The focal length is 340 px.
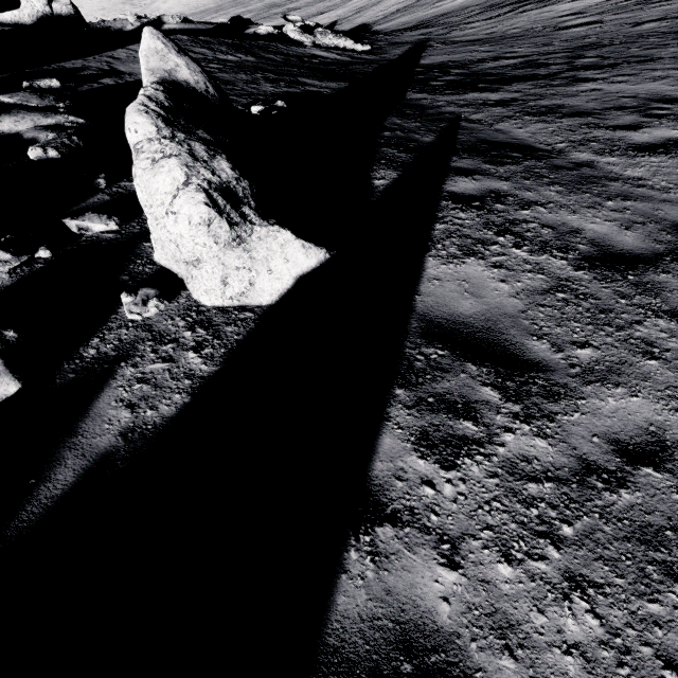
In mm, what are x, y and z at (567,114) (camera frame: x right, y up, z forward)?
(5303, 5205, 7875)

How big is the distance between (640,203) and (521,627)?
19.7ft

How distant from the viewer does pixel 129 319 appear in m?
3.70

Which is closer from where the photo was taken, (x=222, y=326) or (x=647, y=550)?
(x=647, y=550)

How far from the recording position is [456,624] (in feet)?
6.89

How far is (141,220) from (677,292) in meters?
6.96

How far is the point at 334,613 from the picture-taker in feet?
6.97

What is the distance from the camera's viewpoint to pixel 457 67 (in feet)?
42.2

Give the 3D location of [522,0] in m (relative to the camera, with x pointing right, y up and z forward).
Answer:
(12.01, 22.12, 22.16)

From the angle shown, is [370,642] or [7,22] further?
[7,22]

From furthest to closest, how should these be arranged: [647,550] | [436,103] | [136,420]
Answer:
[436,103] → [136,420] → [647,550]

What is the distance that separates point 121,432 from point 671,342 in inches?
207

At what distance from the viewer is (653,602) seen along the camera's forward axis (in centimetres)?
212

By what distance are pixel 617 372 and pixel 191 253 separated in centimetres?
442

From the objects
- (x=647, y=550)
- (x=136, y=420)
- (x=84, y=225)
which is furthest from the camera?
(x=84, y=225)

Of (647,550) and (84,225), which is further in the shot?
(84,225)

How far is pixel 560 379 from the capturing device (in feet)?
10.4

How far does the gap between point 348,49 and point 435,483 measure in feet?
78.5

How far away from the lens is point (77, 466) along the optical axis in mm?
2676

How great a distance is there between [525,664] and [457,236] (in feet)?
14.3

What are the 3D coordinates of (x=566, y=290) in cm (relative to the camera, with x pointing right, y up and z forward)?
(268, 57, 399)

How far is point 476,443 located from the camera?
9.26 feet

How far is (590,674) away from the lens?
1933 millimetres
